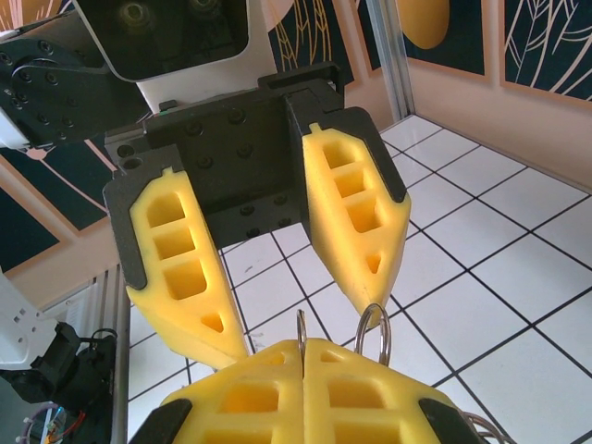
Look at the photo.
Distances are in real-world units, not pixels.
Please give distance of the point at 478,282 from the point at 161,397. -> 45.4 cm.
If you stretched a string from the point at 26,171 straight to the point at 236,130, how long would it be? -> 69.3 cm.
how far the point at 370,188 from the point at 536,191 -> 51.8 cm.
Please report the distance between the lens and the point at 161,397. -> 50.8 cm.
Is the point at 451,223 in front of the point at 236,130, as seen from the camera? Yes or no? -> No.
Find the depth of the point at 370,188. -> 12.1 cm.
